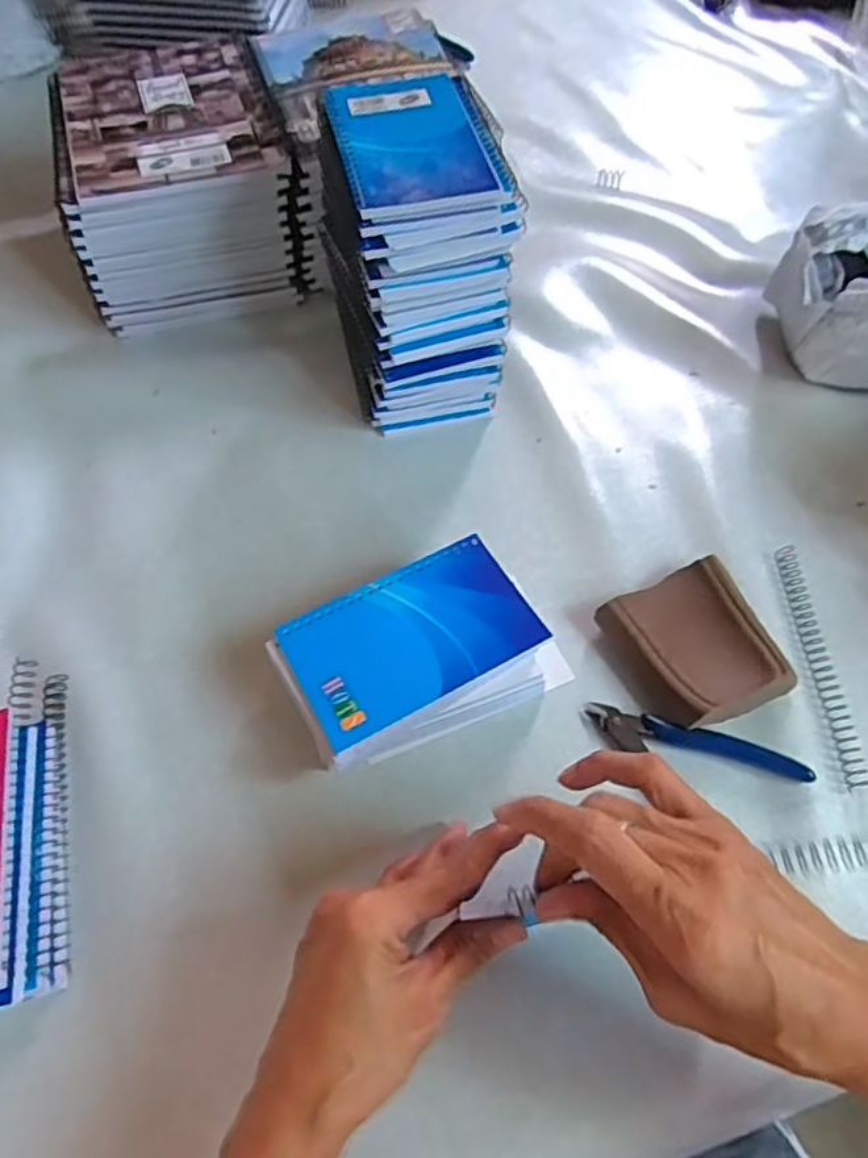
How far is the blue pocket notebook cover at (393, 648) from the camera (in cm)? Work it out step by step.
Edge pixels: (301, 708), (519, 589)
True size ≈ 13.5 cm
Size in pixels = √((519 − 301)² + (708 − 589)²) = 248 px
Focal length ≈ 740 px
Depth = focal length × true size / size in pixels = 740 × 13.5 / 248 = 40.3 cm
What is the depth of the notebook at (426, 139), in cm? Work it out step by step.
Edge pixels: (336, 156), (488, 131)
True size ≈ 9.1 cm
Size in pixels = √((488 − 336)² + (156 − 131)²) = 154 px
Depth = focal length × true size / size in pixels = 740 × 9.1 / 154 = 43.7 cm
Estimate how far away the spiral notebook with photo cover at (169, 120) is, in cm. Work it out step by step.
Edge pixels: (63, 135), (269, 97)
True size ≈ 15.9 cm
Size in pixels = √((269 − 63)² + (135 − 97)²) = 209 px
Depth = focal length × true size / size in pixels = 740 × 15.9 / 209 = 56.3 cm
